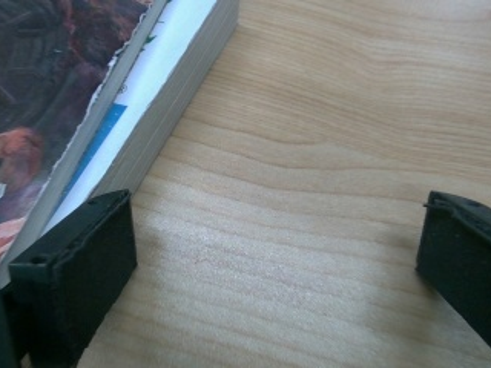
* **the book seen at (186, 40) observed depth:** 0.112 m
